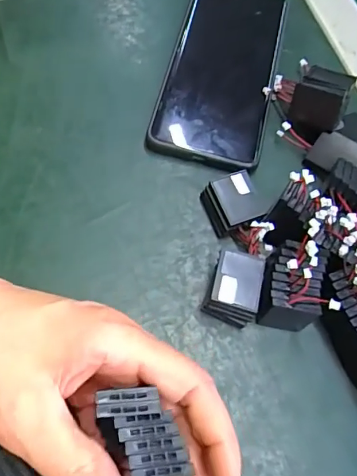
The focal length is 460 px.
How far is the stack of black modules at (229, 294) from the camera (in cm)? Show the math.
Edge pixels: (249, 254), (225, 322)
Physical size ≈ 4.0 cm
Size in the image = √((249 - 225)² + (322 - 254)²) = 72 px
Depth = focal length · physical size / size in the image = 460 · 4.0 / 72 = 25.6 cm
